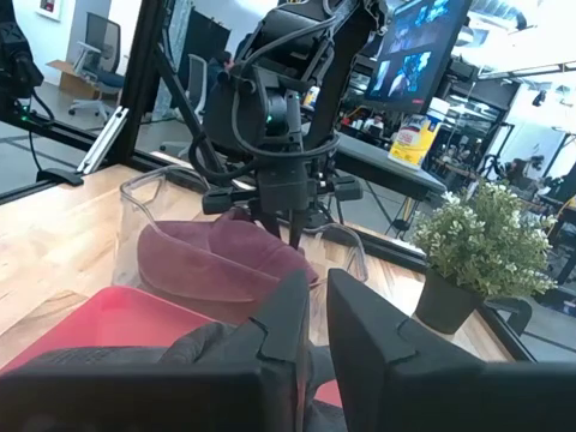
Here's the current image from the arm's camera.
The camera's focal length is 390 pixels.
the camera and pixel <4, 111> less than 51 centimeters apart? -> No
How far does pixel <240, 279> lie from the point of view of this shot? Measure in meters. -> 0.350 meters
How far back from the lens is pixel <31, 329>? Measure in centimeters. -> 31.8 centimeters
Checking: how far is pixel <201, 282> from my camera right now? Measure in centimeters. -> 35.2 centimeters
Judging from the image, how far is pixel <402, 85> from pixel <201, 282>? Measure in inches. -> 38.9 inches
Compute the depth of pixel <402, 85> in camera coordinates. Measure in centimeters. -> 113.2 centimeters
